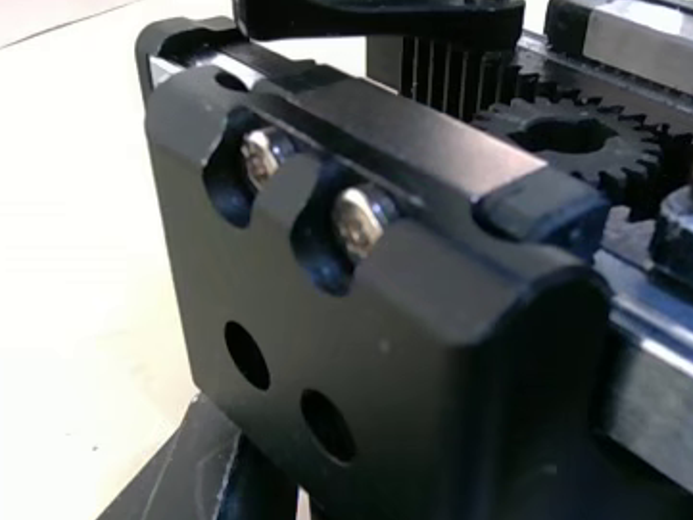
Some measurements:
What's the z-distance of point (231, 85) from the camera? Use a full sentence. From the viewpoint of this photo, point (231, 85) is 0.066 m away.
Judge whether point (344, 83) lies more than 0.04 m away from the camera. yes
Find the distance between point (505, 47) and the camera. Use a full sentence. The depth of point (505, 47) is 0.077 m.
